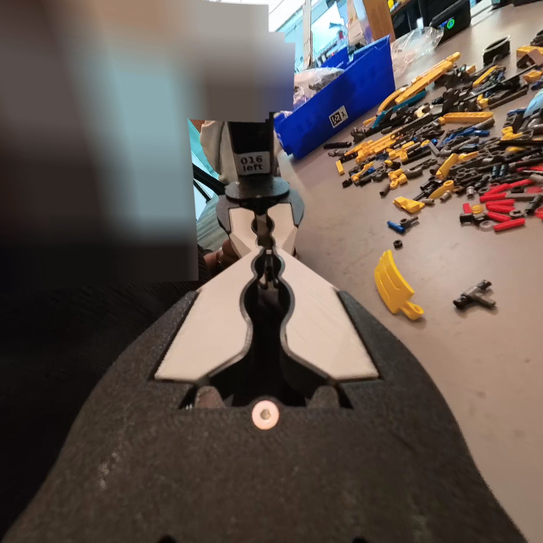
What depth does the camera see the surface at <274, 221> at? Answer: 21.7 cm.
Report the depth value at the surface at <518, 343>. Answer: 12.2 cm.
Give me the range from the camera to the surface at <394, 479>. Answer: 4.3 cm.
